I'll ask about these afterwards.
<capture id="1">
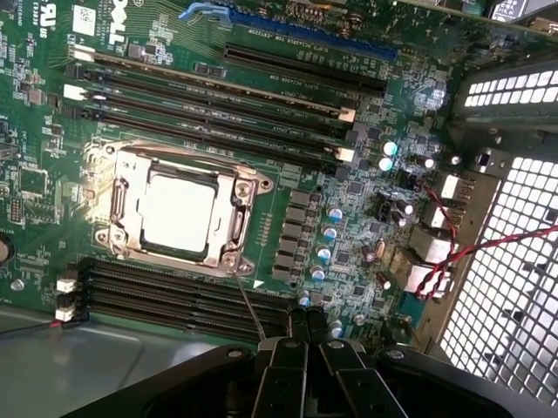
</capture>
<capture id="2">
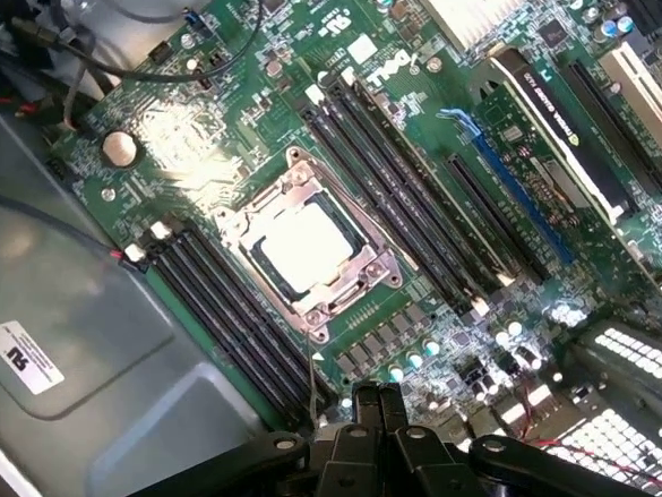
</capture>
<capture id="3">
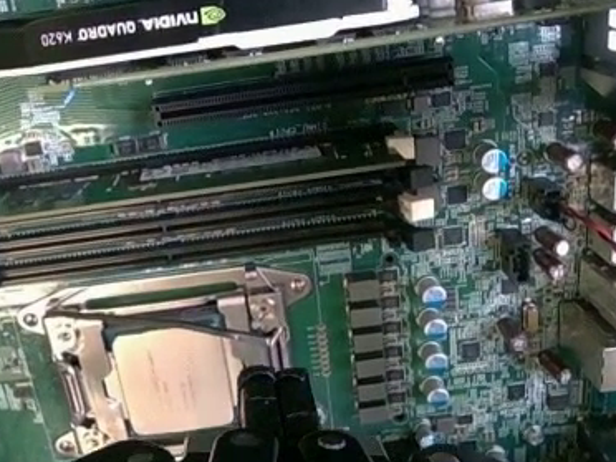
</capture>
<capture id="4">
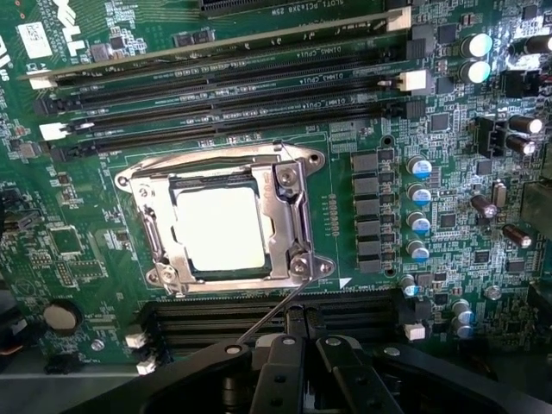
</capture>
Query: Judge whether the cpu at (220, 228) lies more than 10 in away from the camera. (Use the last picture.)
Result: No
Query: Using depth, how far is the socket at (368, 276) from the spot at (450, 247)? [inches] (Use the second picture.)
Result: 2.0 in
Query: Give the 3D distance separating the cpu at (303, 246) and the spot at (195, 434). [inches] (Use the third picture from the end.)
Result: 4.5 in
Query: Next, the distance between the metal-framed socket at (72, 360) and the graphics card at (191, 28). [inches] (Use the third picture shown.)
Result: 5.9 in
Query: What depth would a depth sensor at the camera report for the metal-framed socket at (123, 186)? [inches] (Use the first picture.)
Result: 8.1 in
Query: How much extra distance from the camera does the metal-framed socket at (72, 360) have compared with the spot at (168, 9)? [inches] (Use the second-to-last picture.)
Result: 4.2 in
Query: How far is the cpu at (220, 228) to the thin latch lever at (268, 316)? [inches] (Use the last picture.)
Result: 2.2 in
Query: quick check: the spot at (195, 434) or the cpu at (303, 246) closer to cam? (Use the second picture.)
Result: The spot at (195, 434)
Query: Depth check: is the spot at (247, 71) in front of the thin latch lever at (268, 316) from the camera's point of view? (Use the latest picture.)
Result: Yes
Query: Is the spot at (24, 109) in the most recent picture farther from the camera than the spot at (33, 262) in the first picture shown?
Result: No
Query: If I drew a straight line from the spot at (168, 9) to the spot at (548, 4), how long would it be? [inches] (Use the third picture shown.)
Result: 3.1 in
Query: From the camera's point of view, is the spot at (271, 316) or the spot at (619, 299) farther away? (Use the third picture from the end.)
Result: The spot at (271, 316)
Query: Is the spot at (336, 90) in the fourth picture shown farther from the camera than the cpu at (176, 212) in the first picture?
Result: No
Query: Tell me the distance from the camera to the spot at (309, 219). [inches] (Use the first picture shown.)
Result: 8.5 in
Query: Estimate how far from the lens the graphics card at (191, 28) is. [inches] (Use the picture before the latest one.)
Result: 4.9 in
